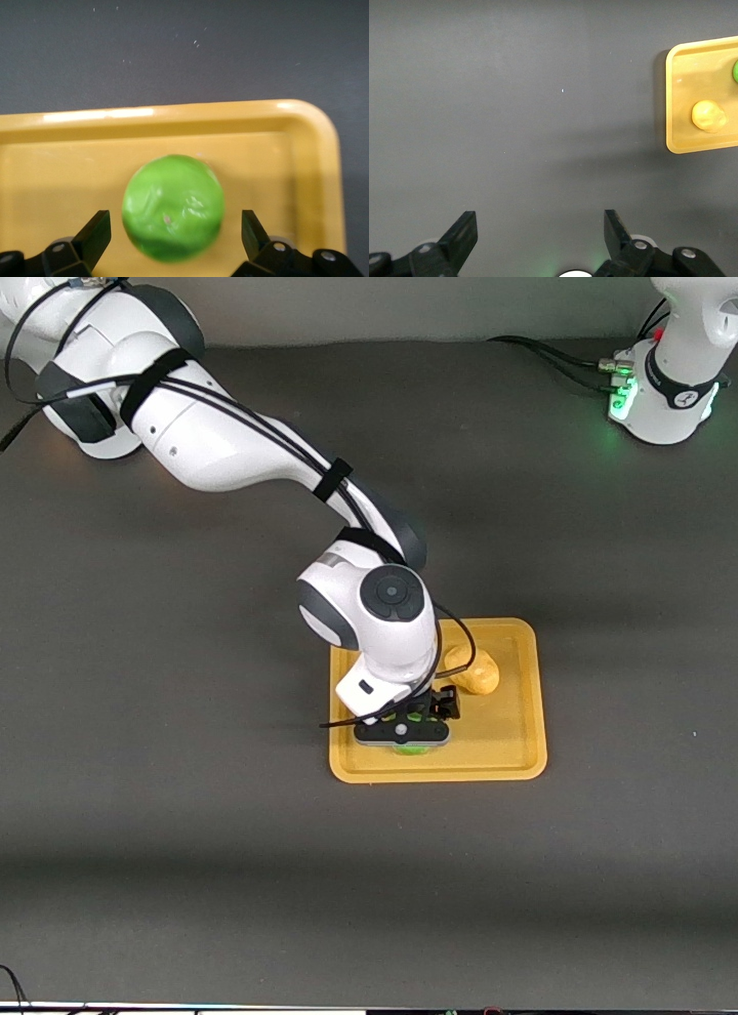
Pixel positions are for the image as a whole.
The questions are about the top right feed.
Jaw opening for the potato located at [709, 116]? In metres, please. Looks like 0.083 m.
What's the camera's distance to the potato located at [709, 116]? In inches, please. Roughly 20.4 in.
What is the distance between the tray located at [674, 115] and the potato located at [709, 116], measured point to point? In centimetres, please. About 7.4 cm apart.
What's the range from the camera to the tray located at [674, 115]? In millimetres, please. The depth is 567 mm.
